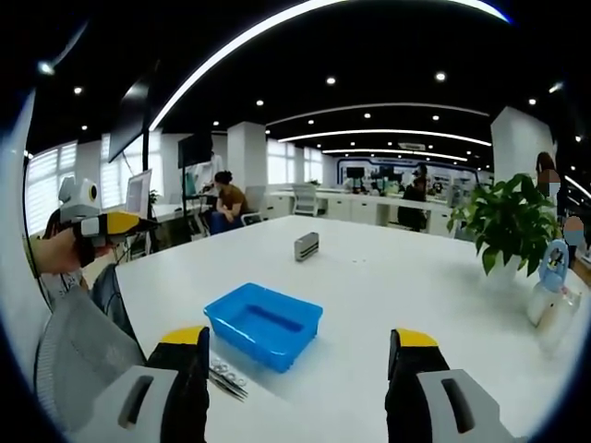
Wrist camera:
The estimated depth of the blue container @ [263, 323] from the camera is 0.32 m.
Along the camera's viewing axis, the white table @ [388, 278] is 0.48 m out.
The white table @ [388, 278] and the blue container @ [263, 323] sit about 0.35 m from each other.
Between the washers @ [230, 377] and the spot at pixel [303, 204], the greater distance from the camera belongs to the spot at pixel [303, 204].
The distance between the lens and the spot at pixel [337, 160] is 5.82 m.
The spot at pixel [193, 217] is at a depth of 2.17 m.
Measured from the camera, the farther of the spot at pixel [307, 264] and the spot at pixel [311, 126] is the spot at pixel [311, 126].
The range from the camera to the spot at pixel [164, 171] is 3.33 m.
